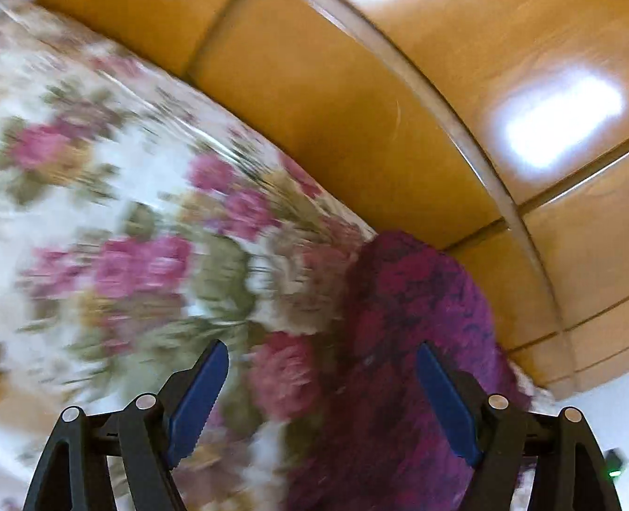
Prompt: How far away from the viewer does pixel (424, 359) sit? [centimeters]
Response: roughly 9.7 cm

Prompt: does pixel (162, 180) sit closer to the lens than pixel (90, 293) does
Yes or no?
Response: no

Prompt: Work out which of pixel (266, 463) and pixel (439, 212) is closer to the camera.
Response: pixel (266, 463)

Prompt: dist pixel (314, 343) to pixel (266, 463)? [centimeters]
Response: roughly 7.7 cm

